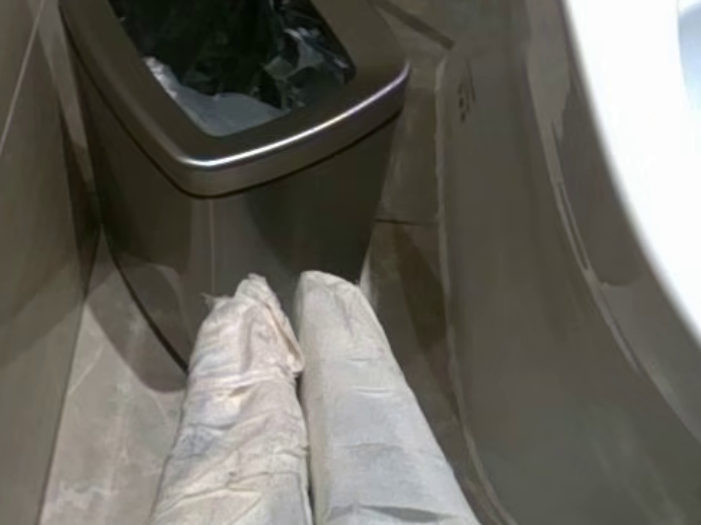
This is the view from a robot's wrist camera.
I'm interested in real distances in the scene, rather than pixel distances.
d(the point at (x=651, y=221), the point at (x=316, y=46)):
31.3 centimeters
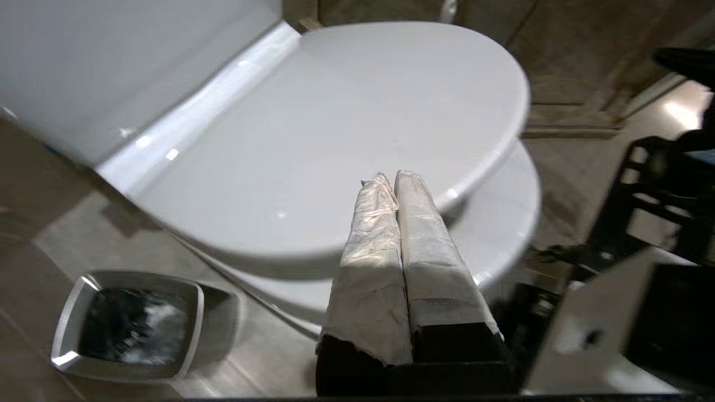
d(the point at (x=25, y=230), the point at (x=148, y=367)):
57.3 centimeters
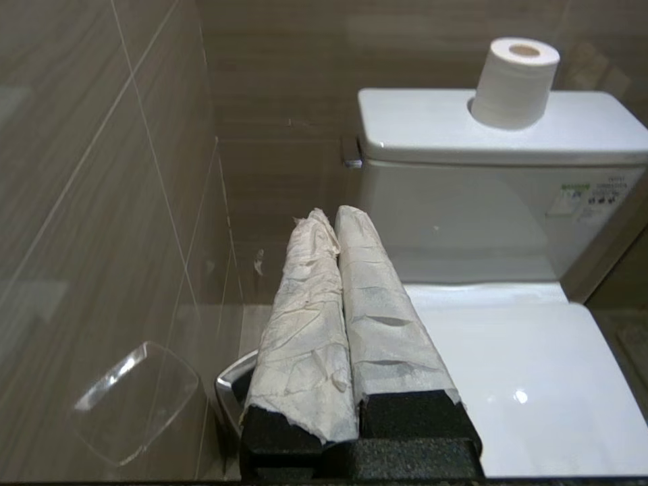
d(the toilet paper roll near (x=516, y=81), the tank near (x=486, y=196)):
16.7 centimeters
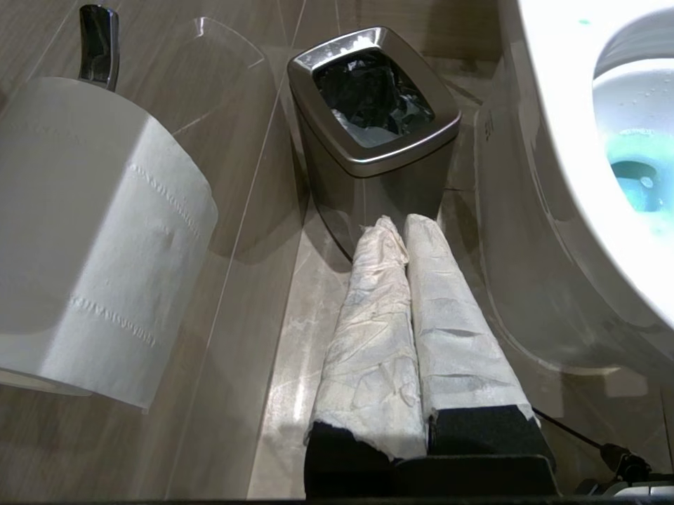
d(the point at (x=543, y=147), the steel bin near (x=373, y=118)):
32.2 centimeters
